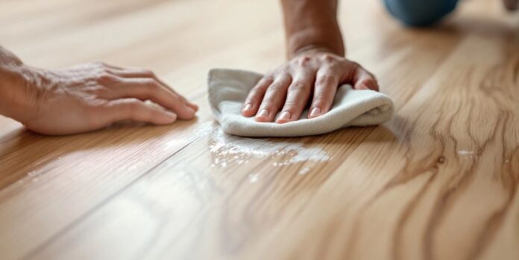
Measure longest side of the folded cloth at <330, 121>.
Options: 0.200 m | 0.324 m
0.200 m
